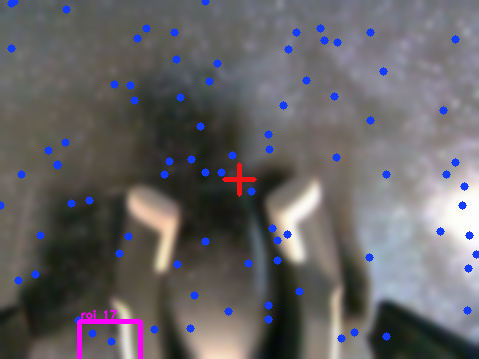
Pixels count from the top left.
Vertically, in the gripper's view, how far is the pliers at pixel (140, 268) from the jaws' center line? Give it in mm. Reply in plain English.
In the wrist view, the vertical jog that puts the tool tip in line with the pliers at pixel (140, 268) is 25 mm up.

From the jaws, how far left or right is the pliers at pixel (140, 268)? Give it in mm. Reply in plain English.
I need to move sideways to line up with the pliers at pixel (140, 268), and the move is 11 mm left.

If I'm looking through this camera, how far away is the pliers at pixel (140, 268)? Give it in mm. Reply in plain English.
Relative to the camera, the pliers at pixel (140, 268) sits at a depth of 80 mm.

